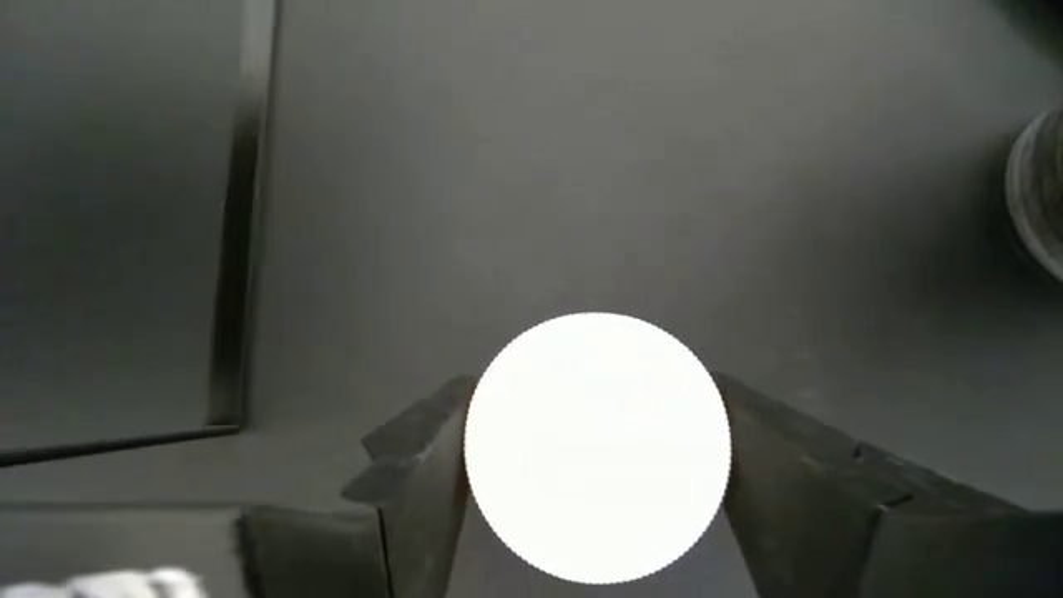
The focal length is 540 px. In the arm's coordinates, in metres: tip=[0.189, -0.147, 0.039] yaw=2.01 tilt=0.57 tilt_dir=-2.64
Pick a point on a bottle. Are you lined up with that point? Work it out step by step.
Bottle: pixel (597, 449)
Where the gripper would land: (585, 393)
Offset right in the image ≈ 0.001 m
Offset up in the image ≈ -0.009 m
Image right, in the arm's axes = (cos(yaw), sin(yaw)) = (cos(2.01), sin(2.01)) = (-0.425, 0.905)
Image up, in the arm's axes = (-sin(yaw), cos(yaw)) = (-0.905, -0.425)
Move = offset right × image right + offset up × image up = 0.001 × (-0.425, 0.905) + (-0.009) × (-0.905, -0.425) = (0.008, 0.005) m
Target = tip + move = (0.189, -0.147) + (0.008, 0.005) = (0.197, -0.142) m
Distance to move = √(0.008² + 0.005²) = 0.009 m
Lined up (within 0.02 m)? 0.009 < 0.02, so yes
